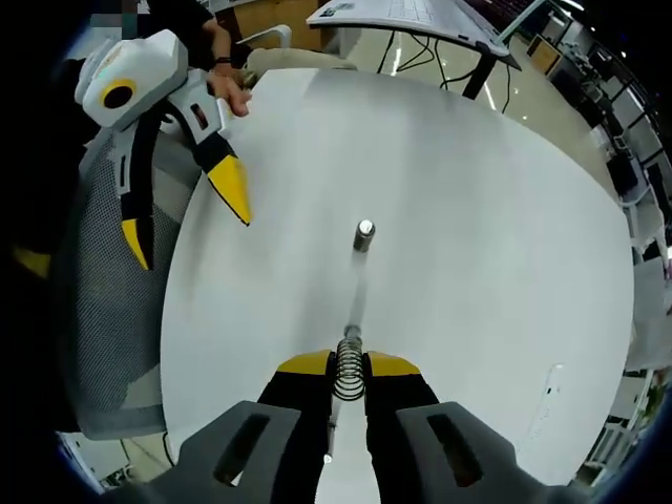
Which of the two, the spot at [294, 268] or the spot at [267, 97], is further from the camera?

The spot at [267, 97].

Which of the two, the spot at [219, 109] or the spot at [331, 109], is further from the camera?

The spot at [331, 109].

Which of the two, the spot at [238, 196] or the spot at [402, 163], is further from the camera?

The spot at [402, 163].

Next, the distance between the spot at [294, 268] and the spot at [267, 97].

29.2 cm.

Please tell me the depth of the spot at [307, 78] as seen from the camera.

29.2 cm.

